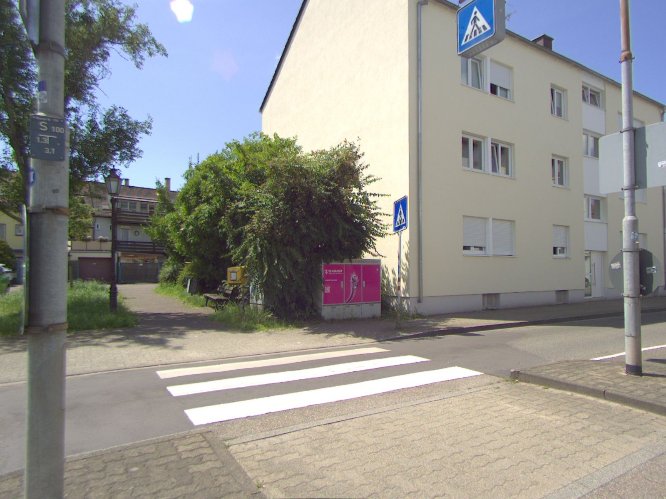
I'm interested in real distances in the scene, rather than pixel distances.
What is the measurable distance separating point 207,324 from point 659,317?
1286cm

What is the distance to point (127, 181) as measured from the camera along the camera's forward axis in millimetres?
44759

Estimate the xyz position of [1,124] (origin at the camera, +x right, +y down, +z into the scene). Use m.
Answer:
(-10.05, -3.62, 12.15)

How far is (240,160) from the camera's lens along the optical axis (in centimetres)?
1274

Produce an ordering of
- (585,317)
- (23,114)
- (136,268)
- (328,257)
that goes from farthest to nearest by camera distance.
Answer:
(136,268), (585,317), (328,257), (23,114)

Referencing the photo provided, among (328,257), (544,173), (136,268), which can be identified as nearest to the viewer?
(328,257)

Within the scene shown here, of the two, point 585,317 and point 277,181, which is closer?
point 277,181

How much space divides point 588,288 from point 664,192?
8825 mm

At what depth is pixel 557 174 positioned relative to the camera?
17722 millimetres

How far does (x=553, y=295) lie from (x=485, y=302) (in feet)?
14.6

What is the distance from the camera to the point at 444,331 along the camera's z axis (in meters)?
9.75

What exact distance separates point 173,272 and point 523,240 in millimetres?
17200

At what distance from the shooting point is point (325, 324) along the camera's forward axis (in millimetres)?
9905

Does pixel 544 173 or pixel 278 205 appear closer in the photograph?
pixel 278 205

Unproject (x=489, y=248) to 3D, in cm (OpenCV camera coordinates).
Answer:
(555, -1, 1472)

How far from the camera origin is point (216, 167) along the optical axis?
1274 cm

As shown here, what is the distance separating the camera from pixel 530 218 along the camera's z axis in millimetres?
15948

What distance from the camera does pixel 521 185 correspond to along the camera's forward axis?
15792 mm

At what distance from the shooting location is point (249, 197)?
1066cm

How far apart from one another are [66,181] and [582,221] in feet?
66.8

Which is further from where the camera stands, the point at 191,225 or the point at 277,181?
the point at 191,225

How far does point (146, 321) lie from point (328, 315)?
4.66 m

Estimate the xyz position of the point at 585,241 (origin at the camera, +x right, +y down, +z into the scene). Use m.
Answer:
(11.08, -0.33, 18.29)
